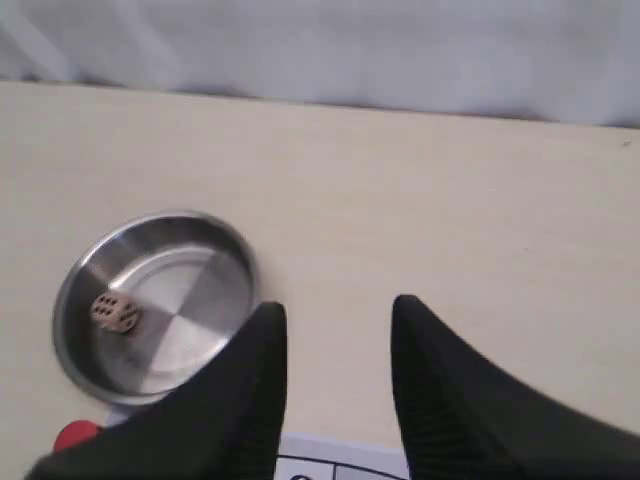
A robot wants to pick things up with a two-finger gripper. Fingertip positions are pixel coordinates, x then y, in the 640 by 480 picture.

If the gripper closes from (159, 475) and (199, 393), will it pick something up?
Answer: No

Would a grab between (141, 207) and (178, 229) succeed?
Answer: No

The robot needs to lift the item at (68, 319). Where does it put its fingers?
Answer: [[71, 420], [121, 351]]

